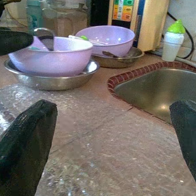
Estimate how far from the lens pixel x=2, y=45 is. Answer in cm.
about 20.1 centimeters
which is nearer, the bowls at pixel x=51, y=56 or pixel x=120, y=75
the bowls at pixel x=51, y=56
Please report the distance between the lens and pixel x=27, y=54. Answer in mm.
about 247 millimeters
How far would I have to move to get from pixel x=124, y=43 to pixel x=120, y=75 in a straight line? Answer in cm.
about 7.2 centimeters
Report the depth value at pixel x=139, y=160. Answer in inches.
about 6.6 inches
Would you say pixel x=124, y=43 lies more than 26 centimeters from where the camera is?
yes
